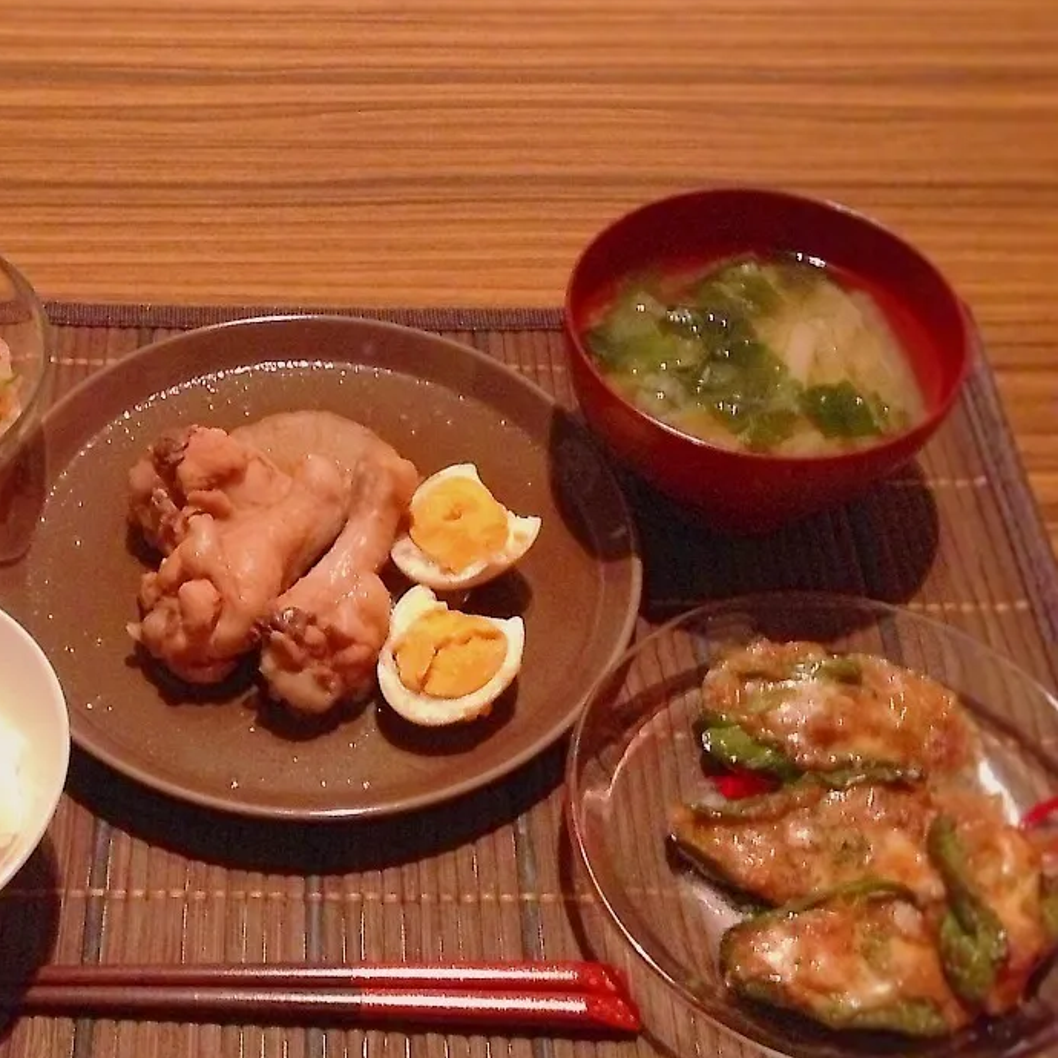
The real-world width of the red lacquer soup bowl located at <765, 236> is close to 0.11 meters.
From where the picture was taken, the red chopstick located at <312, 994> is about 0.55 meters away.
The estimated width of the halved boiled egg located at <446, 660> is 0.04 meters.
